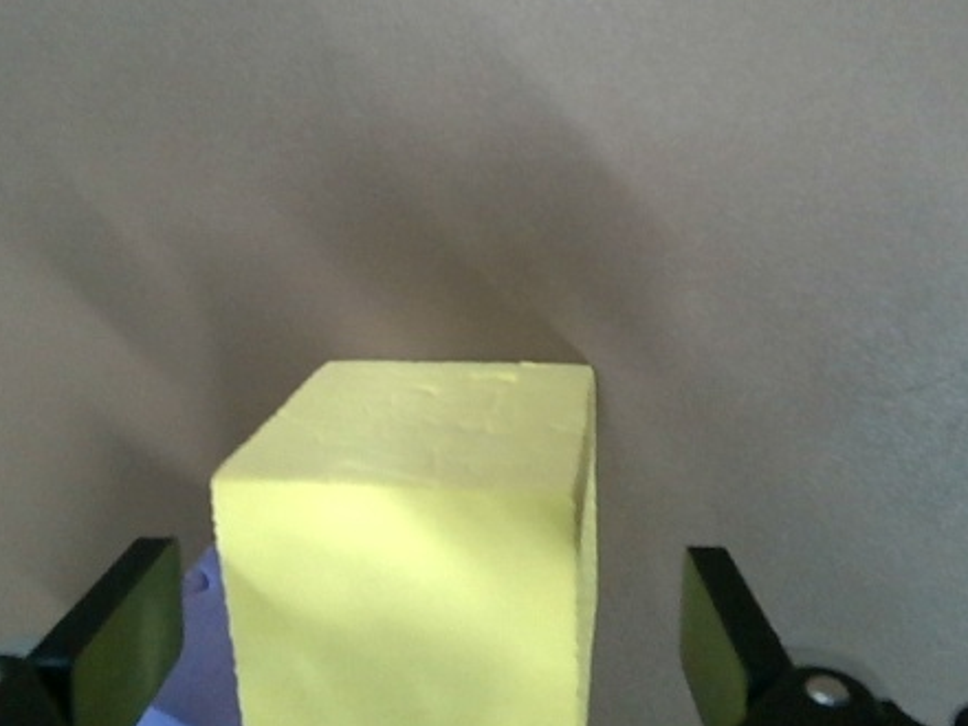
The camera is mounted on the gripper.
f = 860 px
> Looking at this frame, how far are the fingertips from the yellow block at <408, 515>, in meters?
Around 0.032 m
